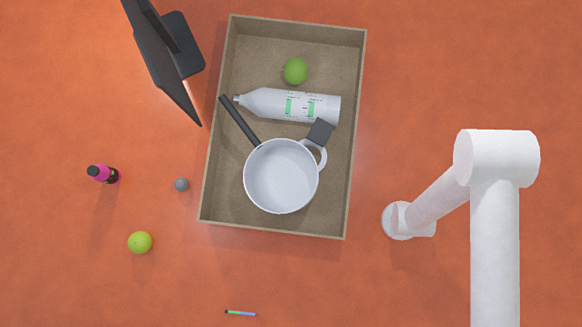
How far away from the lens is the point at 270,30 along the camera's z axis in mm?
1319

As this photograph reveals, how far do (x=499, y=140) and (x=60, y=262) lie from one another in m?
1.220

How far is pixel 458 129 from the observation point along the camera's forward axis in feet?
4.301

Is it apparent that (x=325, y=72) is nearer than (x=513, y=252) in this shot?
No

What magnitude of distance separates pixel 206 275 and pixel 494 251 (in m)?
0.874

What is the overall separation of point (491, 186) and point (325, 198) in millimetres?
708

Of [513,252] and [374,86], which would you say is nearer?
[513,252]

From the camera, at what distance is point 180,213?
1299 mm

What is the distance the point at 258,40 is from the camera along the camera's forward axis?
1.370 m

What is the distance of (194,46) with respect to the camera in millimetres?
1365

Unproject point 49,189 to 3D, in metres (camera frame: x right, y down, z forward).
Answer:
(-0.718, 0.078, 1.322)

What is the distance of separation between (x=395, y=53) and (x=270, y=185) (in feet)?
1.857

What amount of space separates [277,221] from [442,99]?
62.9 centimetres

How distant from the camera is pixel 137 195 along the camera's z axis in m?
1.311

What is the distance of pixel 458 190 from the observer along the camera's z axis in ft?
2.382

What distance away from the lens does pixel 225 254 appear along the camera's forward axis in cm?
127.7

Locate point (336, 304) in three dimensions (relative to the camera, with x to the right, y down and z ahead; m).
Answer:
(0.131, 0.402, 1.247)

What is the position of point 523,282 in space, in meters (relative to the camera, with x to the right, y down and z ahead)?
(0.669, 0.342, 1.239)

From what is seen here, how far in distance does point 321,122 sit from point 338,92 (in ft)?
0.515

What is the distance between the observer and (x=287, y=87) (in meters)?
1.344
